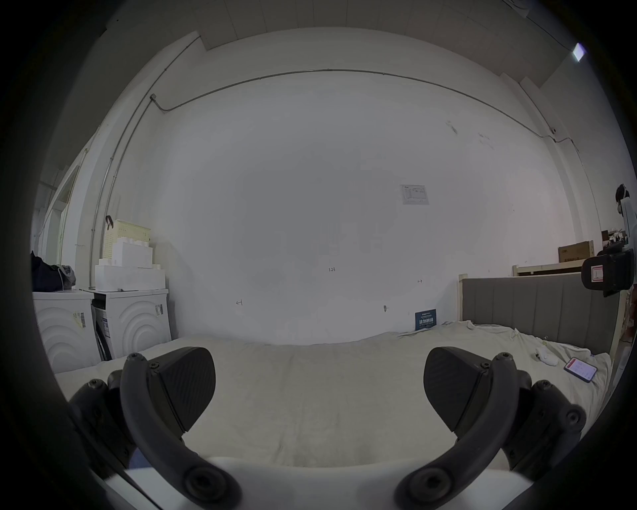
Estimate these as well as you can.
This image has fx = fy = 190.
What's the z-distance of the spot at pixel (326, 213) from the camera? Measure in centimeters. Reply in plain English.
The spot at pixel (326, 213) has a depth from the camera of 125.5cm.

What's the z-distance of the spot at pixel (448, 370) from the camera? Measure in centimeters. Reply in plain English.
The spot at pixel (448, 370) has a depth from the camera of 5.8cm.

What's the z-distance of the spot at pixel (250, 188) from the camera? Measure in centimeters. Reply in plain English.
The spot at pixel (250, 188) has a depth from the camera of 129.3cm.

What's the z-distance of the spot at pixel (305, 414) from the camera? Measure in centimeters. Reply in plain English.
The spot at pixel (305, 414) has a depth from the camera of 42.0cm.

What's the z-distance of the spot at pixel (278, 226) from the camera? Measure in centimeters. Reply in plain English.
The spot at pixel (278, 226) has a depth from the camera of 125.4cm.

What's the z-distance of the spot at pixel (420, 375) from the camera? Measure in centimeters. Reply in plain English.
The spot at pixel (420, 375) has a depth from the camera of 55.1cm.

